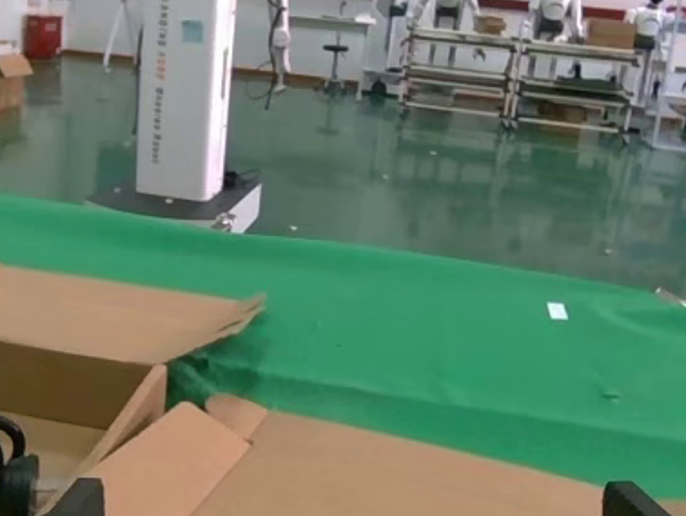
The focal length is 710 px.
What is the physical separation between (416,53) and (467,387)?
5971 mm

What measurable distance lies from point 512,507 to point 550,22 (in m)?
6.166

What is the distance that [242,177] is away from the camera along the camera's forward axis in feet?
9.817

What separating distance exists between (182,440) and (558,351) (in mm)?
372

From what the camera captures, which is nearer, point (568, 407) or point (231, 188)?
point (568, 407)

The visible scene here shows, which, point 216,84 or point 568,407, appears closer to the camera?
point 568,407

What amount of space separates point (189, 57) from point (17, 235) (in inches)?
71.29

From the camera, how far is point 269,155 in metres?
4.496

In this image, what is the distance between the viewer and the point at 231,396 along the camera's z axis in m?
0.499

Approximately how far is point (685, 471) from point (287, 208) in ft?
10.332

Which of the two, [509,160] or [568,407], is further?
[509,160]

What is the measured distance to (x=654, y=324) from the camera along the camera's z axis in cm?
71.9

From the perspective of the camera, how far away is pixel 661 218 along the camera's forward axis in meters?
4.116

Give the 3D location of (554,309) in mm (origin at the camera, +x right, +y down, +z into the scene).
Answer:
(211, 51, 733)

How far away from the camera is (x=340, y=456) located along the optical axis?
0.454m

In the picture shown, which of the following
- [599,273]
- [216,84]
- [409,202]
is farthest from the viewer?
[409,202]

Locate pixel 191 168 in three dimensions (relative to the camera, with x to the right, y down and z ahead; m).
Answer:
(-0.559, -0.332, 2.579)

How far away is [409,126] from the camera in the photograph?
18.538 feet

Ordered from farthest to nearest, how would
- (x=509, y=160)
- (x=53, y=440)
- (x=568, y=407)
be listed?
(x=509, y=160), (x=568, y=407), (x=53, y=440)

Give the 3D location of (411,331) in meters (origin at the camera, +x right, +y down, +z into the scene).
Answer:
(0.060, 0.065, 0.649)

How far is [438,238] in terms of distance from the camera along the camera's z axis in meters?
3.410

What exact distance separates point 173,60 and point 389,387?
2.132 meters

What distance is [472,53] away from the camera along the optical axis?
620.8 cm
